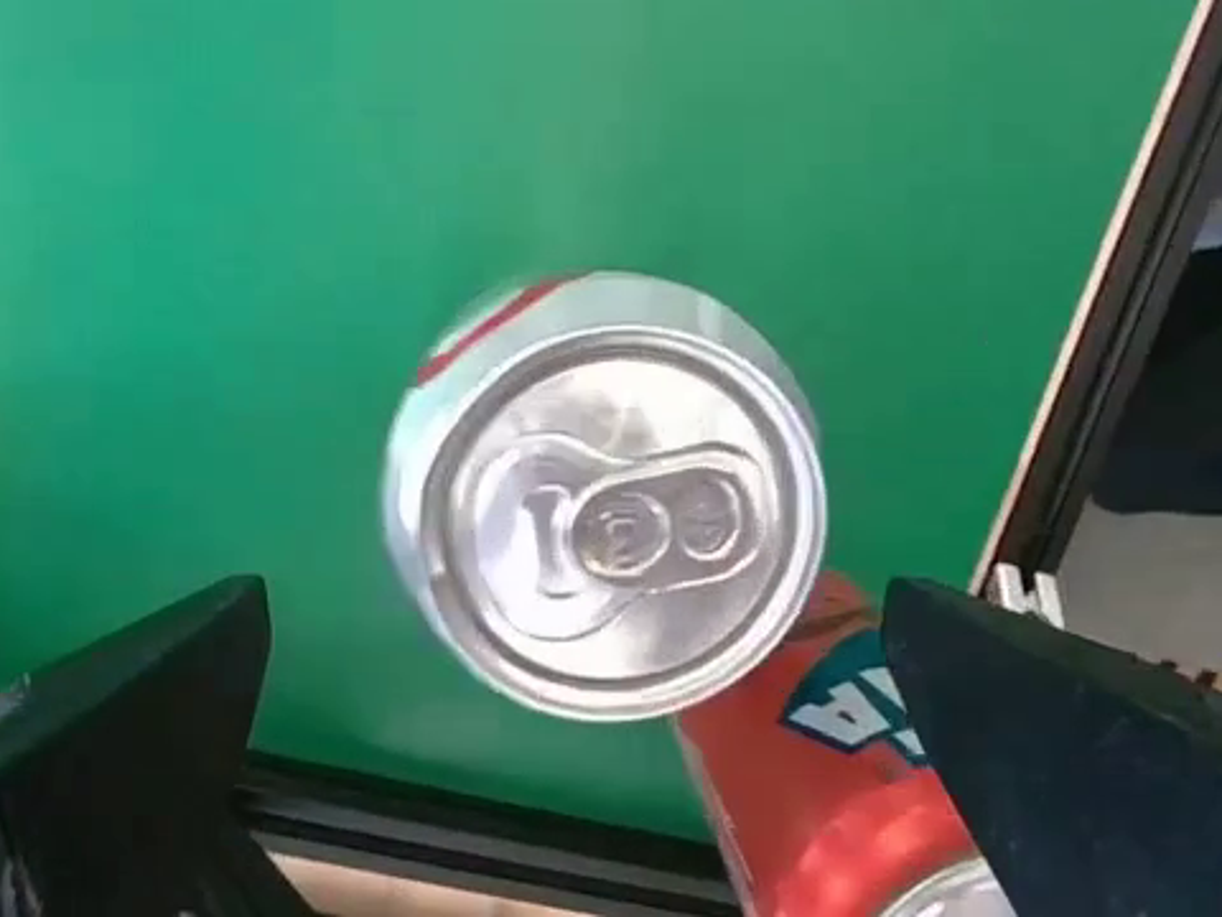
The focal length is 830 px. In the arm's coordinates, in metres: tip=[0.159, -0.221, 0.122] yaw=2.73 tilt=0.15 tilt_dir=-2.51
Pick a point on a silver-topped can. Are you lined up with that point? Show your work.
Silver-topped can: pixel (607, 526)
Going straight down, the gripper lands at: (581, 608)
Offset right in the picture ≈ 0.004 m
Offset up in the picture ≈ 0.011 m
Picture right, in the arm's axes = (cos(yaw), sin(yaw)) = (cos(2.73), sin(2.73)) = (-0.916, 0.400)
Picture up, in the arm's axes = (-sin(yaw), cos(yaw)) = (-0.400, -0.916)
Move = offset right × picture right + offset up × picture up = 0.004 × (-0.916, 0.400) + 0.011 × (-0.400, -0.916) = (-0.008, -0.008) m
New position = tip + move = (0.159, -0.221) + (-0.008, -0.008) = (0.151, -0.229) m
Length of the move = √((-0.008)² + (-0.008)²) = 0.011 m
Lined up (within 0.02 m)? 0.011 < 0.02, so yes
